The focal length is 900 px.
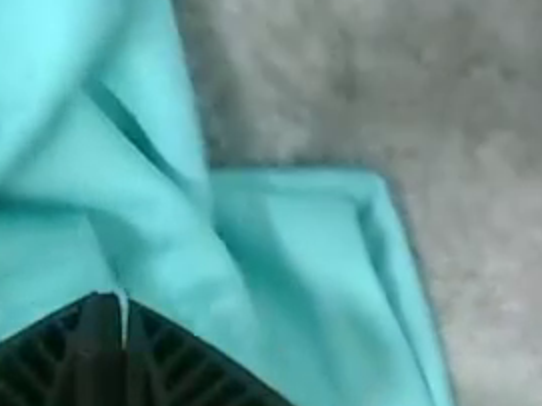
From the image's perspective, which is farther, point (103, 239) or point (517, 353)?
point (517, 353)

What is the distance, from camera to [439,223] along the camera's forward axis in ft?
0.57

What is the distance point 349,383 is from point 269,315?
0.068ft

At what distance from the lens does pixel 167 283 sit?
14.8 cm

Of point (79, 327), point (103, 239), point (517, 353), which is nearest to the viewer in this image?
point (79, 327)

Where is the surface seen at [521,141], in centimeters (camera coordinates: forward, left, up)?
(16.9, -4.5, 1.1)

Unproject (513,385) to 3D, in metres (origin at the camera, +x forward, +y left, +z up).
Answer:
(0.189, -0.048, -0.037)

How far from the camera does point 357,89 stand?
164 millimetres

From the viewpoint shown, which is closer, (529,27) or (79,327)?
(79,327)

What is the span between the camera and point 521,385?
0.19 m

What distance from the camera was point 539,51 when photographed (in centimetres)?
16.3

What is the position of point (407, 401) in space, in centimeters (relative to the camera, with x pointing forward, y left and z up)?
(17.3, -2.5, -3.7)

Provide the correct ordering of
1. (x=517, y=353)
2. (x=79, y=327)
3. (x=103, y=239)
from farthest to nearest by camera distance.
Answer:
(x=517, y=353) → (x=103, y=239) → (x=79, y=327)

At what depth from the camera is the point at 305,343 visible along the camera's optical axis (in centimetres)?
16.1

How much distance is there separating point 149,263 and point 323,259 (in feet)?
0.11

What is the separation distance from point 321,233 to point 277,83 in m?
0.03

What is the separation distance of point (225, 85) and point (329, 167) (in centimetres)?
2.5

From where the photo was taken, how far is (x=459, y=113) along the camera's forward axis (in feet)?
0.55

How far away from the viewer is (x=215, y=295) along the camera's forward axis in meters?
0.15

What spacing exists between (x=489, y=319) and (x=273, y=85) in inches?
2.53

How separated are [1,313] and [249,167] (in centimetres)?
5.3

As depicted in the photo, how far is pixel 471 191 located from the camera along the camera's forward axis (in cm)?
17.3
